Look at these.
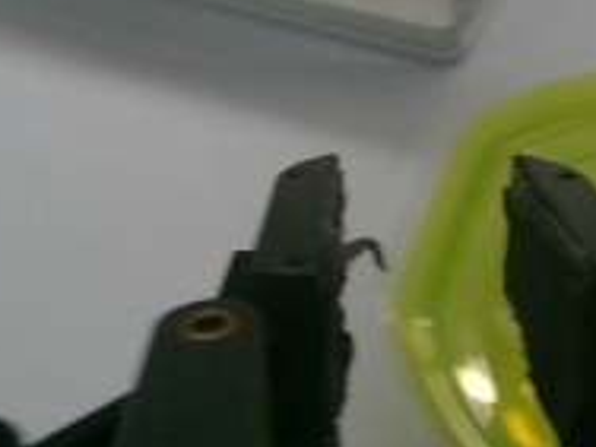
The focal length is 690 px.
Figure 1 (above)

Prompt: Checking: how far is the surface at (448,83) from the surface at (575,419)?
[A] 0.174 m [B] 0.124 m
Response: [A] 0.174 m

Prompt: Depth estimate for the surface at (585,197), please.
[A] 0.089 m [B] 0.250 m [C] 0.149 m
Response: [A] 0.089 m

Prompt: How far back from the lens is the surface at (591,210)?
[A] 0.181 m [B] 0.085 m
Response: [B] 0.085 m

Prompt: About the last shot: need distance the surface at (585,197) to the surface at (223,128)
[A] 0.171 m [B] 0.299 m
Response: [A] 0.171 m

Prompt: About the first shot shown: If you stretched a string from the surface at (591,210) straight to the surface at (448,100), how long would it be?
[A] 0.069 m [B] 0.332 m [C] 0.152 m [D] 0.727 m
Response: [C] 0.152 m

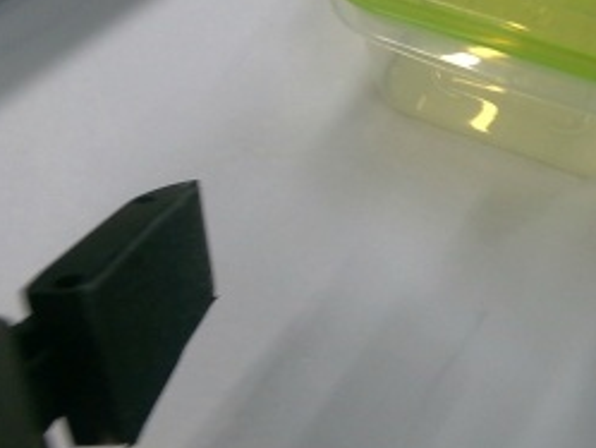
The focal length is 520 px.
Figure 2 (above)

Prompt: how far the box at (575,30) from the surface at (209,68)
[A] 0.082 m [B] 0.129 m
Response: [B] 0.129 m

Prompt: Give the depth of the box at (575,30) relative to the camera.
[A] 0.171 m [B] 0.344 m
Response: [A] 0.171 m

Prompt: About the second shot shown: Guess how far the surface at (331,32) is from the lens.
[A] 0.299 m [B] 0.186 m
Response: [B] 0.186 m

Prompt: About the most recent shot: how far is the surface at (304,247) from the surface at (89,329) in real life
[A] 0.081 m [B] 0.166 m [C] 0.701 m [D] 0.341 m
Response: [A] 0.081 m

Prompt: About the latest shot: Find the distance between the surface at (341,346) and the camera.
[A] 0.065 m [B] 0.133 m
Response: [B] 0.133 m

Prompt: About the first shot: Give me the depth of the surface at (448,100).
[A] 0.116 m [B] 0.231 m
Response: [B] 0.231 m

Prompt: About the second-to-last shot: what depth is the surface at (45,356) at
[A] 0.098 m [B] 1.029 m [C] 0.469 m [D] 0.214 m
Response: [D] 0.214 m

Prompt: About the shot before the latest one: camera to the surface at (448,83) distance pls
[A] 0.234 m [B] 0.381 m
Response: [A] 0.234 m

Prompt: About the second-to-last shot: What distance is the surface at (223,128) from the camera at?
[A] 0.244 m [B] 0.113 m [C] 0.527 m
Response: [A] 0.244 m

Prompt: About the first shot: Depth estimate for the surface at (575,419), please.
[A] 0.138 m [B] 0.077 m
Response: [B] 0.077 m

